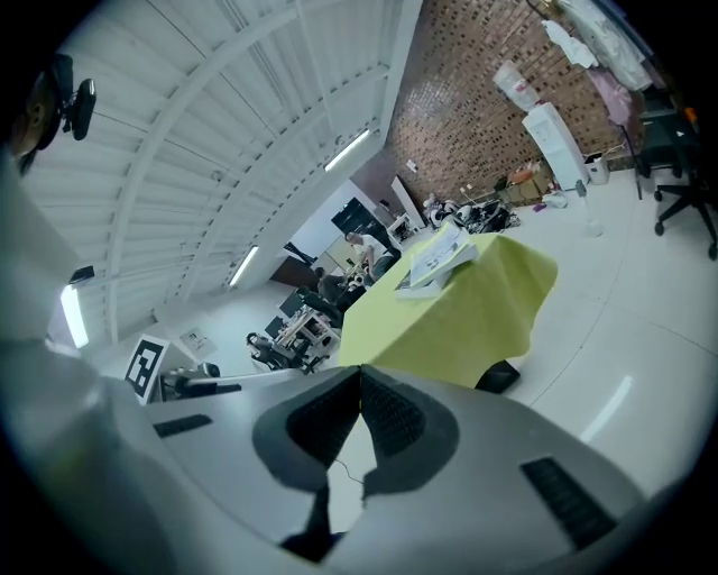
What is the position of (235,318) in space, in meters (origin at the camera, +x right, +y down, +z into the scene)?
(-2.875, 0.758, 3.409)

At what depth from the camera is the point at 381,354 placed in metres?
0.408

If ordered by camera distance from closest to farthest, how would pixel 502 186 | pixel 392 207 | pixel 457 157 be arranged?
1. pixel 502 186
2. pixel 457 157
3. pixel 392 207

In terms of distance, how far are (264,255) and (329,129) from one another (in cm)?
342.5

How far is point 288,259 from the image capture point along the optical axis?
549.4 centimetres

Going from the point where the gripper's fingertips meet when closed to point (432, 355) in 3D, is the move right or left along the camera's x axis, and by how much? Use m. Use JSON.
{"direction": "right", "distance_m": 0.200}

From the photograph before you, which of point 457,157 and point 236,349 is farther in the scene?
point 236,349

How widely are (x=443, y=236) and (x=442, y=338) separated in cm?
31.4

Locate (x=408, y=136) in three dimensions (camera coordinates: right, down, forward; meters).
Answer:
(1.051, -3.147, 2.834)

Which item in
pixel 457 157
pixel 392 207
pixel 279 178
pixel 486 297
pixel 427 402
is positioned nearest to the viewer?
pixel 427 402

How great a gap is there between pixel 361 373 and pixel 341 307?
2401 mm

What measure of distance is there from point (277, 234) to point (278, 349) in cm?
304.3

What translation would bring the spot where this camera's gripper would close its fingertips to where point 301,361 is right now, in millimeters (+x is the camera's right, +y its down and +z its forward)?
(-932, 1171, 2452)

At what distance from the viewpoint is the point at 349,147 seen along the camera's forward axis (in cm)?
285.9

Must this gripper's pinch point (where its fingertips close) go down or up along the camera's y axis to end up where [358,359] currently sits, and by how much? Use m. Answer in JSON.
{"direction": "down", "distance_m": 0.160}

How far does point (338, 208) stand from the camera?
542.1 centimetres

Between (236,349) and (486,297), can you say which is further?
(236,349)

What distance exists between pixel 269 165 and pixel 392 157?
132.05 inches

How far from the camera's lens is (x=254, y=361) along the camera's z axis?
2984 millimetres

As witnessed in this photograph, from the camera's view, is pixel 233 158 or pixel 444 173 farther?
pixel 444 173

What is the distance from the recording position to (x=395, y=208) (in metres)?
5.534

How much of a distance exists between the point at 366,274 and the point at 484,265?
2284mm

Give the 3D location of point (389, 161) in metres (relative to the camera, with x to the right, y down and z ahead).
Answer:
(0.885, -3.579, 4.218)

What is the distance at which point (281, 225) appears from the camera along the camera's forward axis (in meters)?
4.048

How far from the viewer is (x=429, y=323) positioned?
0.399 metres

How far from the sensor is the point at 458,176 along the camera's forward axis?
2.687 m

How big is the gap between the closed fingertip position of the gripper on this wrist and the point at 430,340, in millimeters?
362
